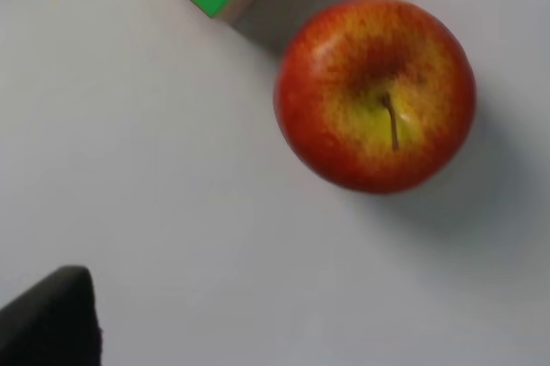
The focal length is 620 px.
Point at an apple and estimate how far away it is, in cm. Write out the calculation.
Position in the image: (376, 87)
Edge pixels: (305, 25), (444, 164)
Span in pixels = √((444 - 305)² + (164 - 25)²) = 197 px
Real span ≈ 7.1 cm
Depth = focal length × real span / span in pixels = 620 × 7.1 / 197 = 22.3 cm
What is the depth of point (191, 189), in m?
0.290
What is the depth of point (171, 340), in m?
0.299
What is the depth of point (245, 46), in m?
0.282
